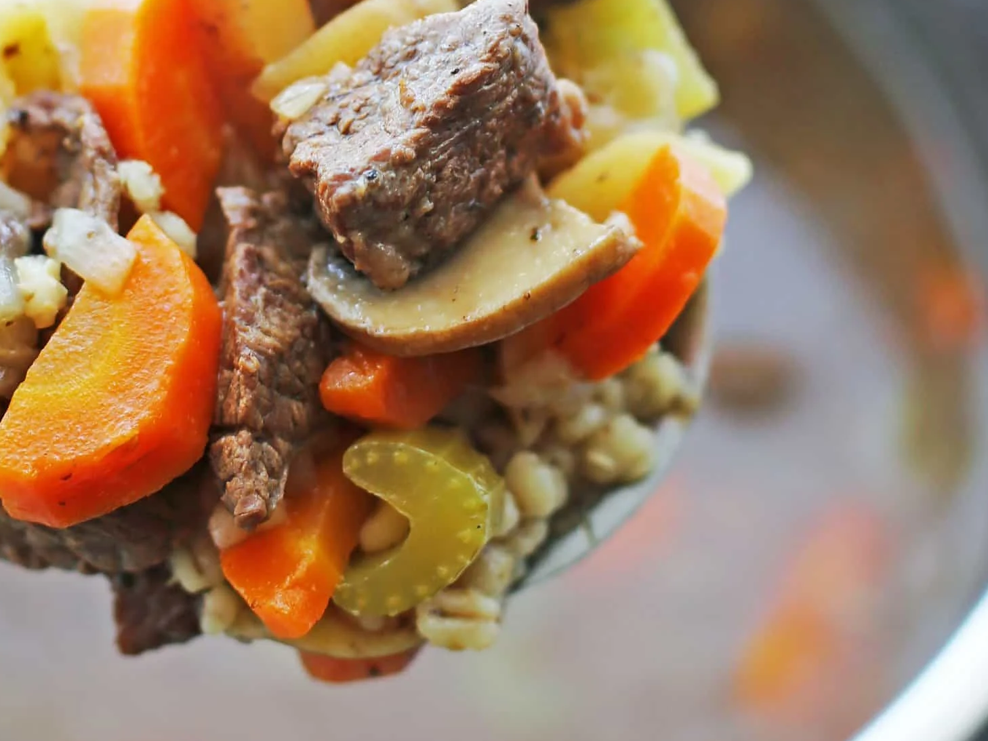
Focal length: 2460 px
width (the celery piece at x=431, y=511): 17 mm
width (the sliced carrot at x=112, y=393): 20 mm
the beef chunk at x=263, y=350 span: 38 mm
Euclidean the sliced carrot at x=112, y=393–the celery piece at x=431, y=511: 38 mm
